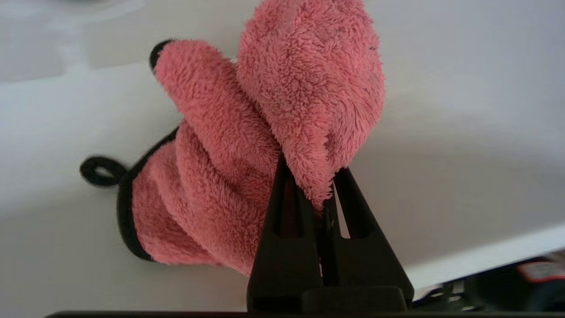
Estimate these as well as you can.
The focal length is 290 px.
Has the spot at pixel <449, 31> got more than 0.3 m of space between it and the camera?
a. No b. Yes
a
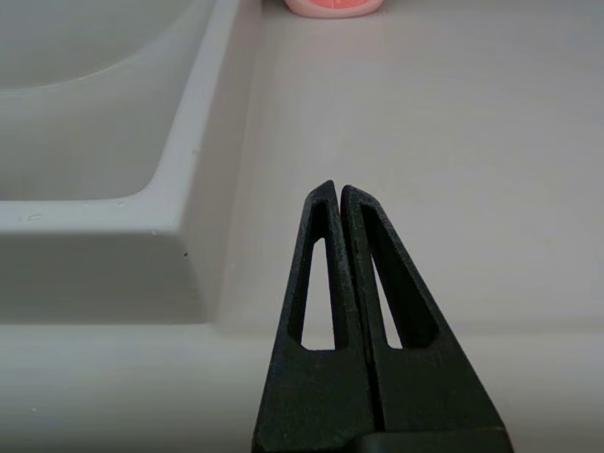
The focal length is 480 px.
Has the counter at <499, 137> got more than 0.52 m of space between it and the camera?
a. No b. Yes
a
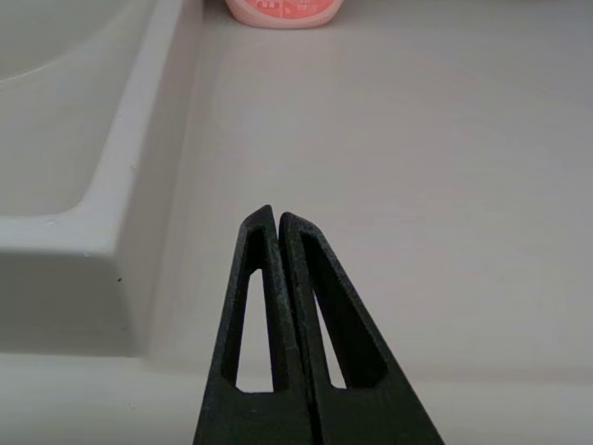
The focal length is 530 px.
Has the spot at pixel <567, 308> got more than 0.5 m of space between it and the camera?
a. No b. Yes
a
